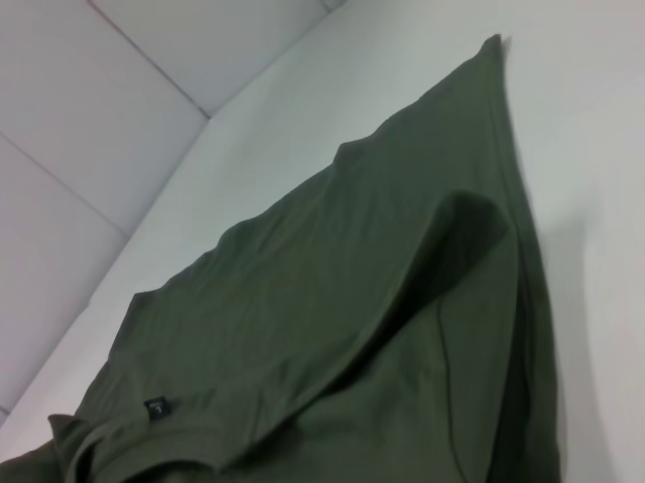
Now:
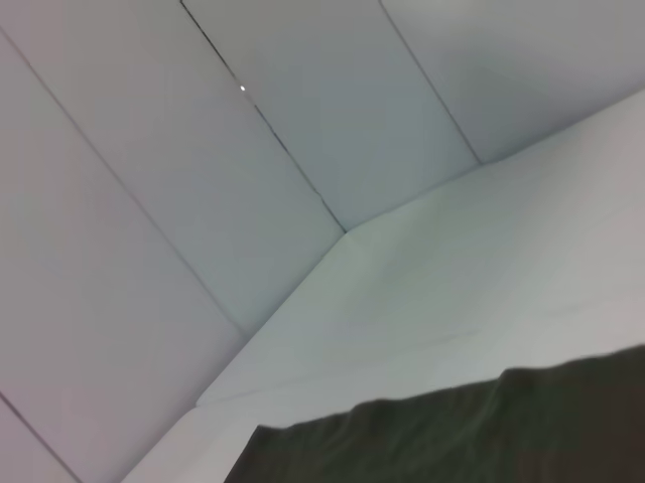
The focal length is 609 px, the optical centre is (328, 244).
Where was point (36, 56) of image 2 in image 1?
out of view
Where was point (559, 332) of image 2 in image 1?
[383, 109]
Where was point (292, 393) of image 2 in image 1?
[164, 260]
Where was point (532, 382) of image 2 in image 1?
[365, 151]
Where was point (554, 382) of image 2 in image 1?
[382, 142]
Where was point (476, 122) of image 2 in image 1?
out of view
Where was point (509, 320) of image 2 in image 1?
[343, 120]
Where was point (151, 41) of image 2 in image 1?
out of view
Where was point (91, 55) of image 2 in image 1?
out of view
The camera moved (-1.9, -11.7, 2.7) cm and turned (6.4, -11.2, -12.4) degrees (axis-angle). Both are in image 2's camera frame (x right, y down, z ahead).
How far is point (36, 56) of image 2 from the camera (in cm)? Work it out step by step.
In image 1: out of view, so can't triangulate
Depth by eye ≈ 113.0 cm
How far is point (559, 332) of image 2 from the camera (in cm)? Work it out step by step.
In image 1: (383, 109)
Lens distortion: small
Corrected for the turn = (383, 109) rotated by (-6.4, 11.2, 12.4) degrees = (525, 203)
Shift in y = 203 - 332 = -129 px
Pixels from centre = 203 - 244 = -41 px
Depth = (focal length × move down - pixels from centre × move ahead) / shift = (609 × (-11.7) - (-41) × 2.7) / (-129) = (-7125.3 - (-110.7)) / (-129) = -7014.6 / (-129) = 54.4 cm
